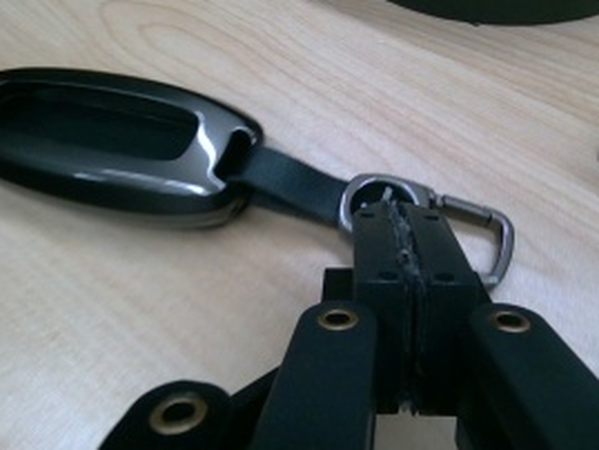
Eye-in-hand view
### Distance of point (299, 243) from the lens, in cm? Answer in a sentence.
Point (299, 243) lies at roughly 12.3 cm from the camera.

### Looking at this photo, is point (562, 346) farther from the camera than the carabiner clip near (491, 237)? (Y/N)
N.

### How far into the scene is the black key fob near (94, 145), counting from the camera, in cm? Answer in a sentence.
The black key fob near (94, 145) is at a depth of 12.9 cm.

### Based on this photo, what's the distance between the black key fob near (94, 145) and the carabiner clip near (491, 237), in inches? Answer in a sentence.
The distance of the black key fob near (94, 145) from the carabiner clip near (491, 237) is about 4.0 in.

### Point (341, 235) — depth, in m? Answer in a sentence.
The camera sees point (341, 235) at a depth of 0.118 m.

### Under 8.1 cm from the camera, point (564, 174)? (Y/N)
N.

